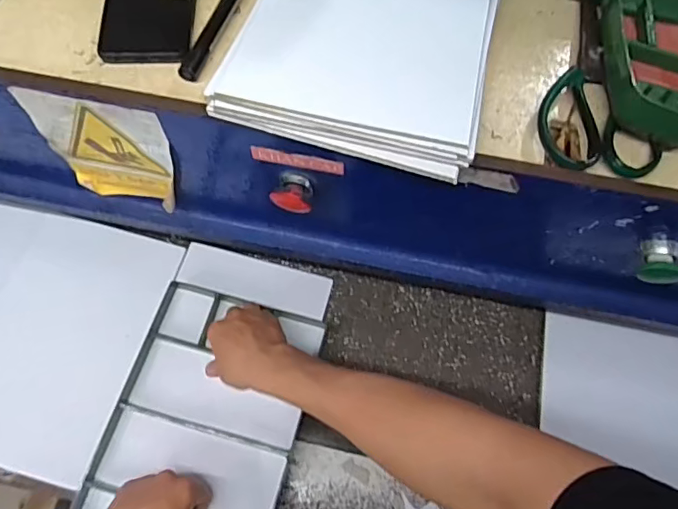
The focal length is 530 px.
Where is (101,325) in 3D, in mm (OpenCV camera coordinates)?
(-338, 98, 777)

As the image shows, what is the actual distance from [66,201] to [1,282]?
0.203 metres

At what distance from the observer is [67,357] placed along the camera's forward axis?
75.8 centimetres

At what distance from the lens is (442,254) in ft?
1.881

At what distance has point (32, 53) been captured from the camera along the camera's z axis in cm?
44.8

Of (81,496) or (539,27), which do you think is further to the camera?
(81,496)

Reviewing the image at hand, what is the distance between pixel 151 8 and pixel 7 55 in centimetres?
12.6

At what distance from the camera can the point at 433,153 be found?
38.6cm

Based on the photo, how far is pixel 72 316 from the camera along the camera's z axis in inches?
29.91

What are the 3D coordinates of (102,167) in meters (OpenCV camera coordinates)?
(-0.239, -0.090, 0.540)

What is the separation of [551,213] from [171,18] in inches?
14.65

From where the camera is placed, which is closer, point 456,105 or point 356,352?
point 456,105

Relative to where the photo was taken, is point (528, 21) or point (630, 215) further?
point (528, 21)

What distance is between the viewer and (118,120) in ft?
1.468

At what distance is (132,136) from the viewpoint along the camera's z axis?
470 mm

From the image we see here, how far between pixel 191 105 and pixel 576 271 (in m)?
0.399

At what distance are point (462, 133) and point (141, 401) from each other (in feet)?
1.556

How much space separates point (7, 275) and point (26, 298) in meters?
0.039

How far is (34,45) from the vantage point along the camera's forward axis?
451 millimetres

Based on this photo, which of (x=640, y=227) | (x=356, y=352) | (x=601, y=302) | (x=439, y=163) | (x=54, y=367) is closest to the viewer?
(x=439, y=163)

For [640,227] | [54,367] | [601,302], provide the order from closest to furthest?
[640,227] → [601,302] → [54,367]

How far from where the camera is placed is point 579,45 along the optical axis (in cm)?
45.0

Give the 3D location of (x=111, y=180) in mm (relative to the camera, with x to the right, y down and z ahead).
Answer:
(-241, -80, 564)
